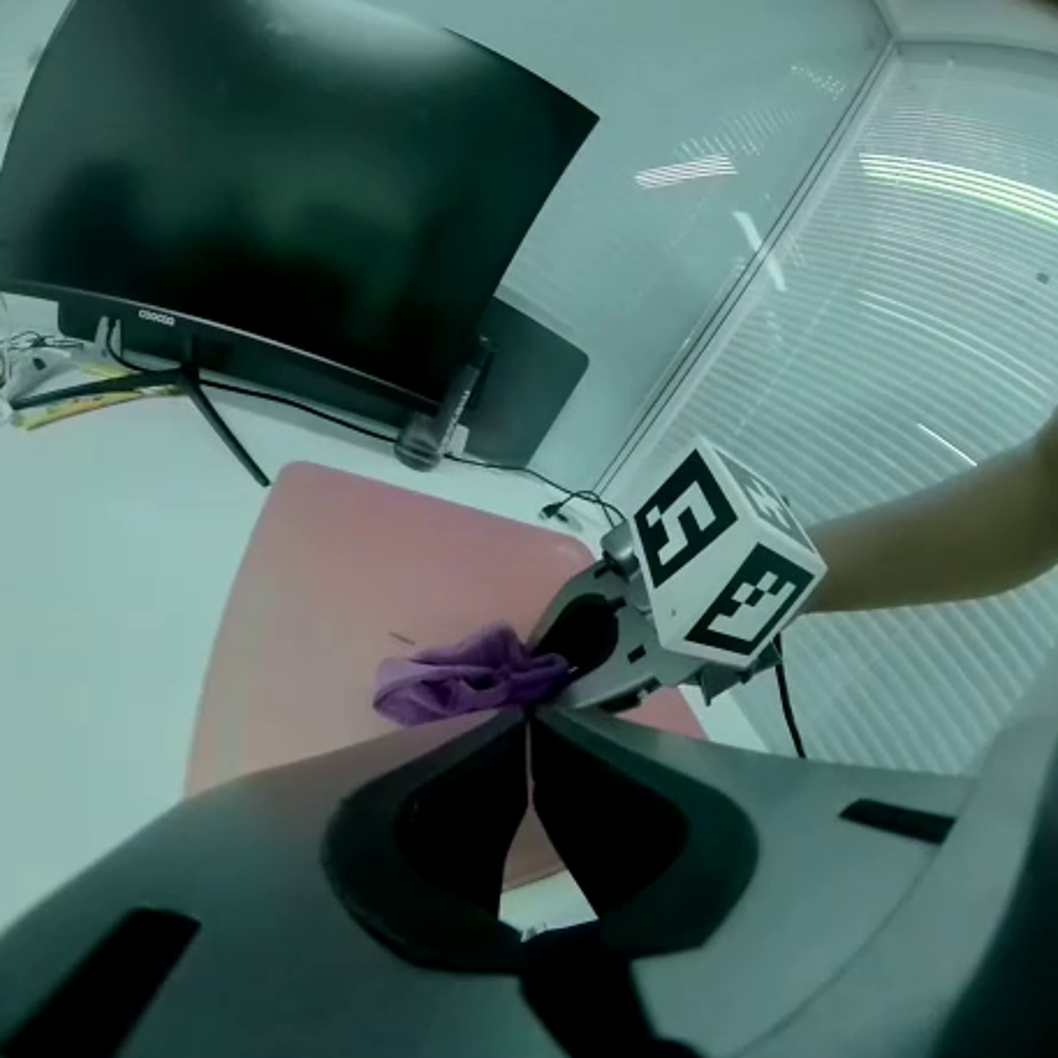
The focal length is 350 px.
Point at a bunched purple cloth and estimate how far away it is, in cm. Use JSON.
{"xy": [468, 677], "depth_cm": 19.7}
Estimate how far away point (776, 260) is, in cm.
51.8
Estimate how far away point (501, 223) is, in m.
0.264
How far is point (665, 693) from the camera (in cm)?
36.9
